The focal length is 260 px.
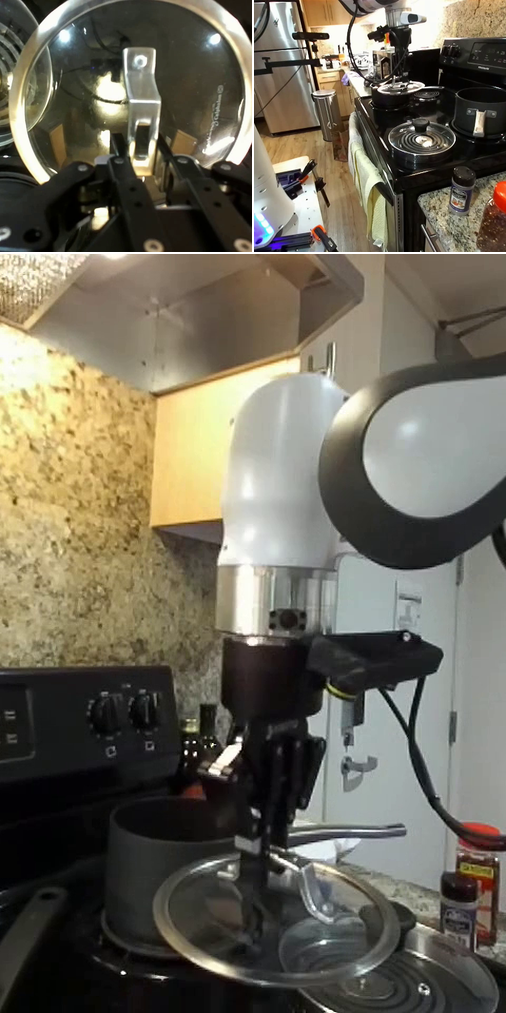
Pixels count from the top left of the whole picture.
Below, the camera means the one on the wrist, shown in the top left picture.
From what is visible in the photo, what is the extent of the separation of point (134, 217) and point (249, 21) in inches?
12.22

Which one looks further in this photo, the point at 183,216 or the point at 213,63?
the point at 213,63

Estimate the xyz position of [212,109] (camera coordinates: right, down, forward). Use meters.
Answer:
(0.065, -0.013, 0.207)

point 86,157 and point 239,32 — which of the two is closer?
point 239,32

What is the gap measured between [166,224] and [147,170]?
0.225 ft

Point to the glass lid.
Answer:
[187, 91]

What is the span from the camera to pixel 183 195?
0.112 metres

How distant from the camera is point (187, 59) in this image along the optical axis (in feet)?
0.637

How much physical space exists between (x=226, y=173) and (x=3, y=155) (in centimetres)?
32.0

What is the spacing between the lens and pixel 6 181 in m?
0.346

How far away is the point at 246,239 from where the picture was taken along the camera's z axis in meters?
0.075

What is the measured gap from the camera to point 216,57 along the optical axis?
0.631 ft

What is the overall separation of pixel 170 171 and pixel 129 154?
0.030m

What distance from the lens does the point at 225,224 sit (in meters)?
0.081

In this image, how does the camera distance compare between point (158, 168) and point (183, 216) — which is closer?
point (183, 216)

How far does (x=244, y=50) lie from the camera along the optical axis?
0.614 feet

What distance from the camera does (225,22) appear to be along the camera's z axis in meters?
0.179

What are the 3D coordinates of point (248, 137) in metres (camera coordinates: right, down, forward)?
(0.091, 0.009, 0.207)
